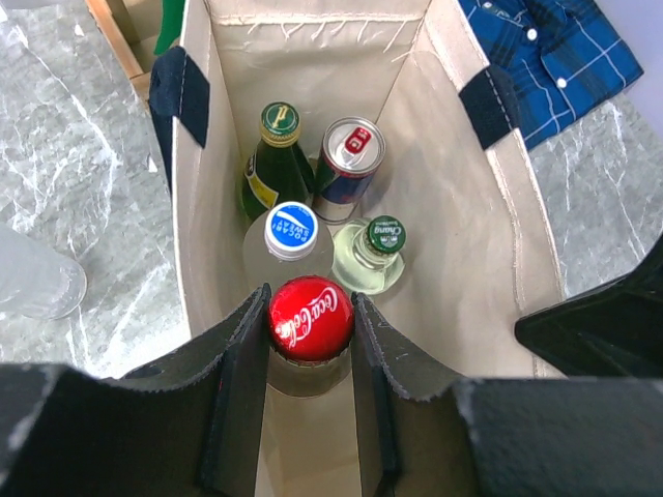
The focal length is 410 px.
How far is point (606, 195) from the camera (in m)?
0.513
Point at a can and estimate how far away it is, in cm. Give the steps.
Location: (353, 149)
Edge pixels: (319, 155), (369, 183)
Span in the image = √((369 - 319)² + (183 - 155)²) = 57 px
True span ≈ 4.9 cm
Depth = focal length · true span / span in the image = 410 · 4.9 / 57 = 35.2 cm
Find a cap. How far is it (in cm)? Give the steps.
Location: (291, 225)
Edge pixels: (291, 202), (291, 260)
Span in the image = 260 - 202 = 58 px
True span ≈ 3.3 cm
Depth = focal length · true span / span in the image = 410 · 3.3 / 58 = 23.3 cm
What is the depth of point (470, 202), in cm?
24.9
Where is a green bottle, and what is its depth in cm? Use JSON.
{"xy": [277, 171], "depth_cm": 31.0}
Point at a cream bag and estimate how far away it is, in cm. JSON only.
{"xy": [392, 62], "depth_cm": 27.9}
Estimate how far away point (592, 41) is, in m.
0.541
